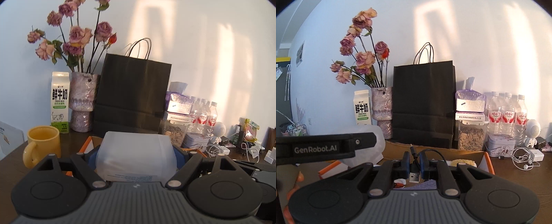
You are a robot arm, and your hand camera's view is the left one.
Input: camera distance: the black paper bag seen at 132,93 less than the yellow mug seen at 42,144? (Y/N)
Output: N.
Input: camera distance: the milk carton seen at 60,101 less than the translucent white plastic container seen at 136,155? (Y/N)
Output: N.
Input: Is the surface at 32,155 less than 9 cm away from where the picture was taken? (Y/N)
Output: N.
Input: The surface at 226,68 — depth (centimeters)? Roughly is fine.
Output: 56 cm.
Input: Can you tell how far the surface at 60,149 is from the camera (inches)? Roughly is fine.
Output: 12 in.
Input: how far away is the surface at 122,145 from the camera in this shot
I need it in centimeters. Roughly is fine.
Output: 13 cm.
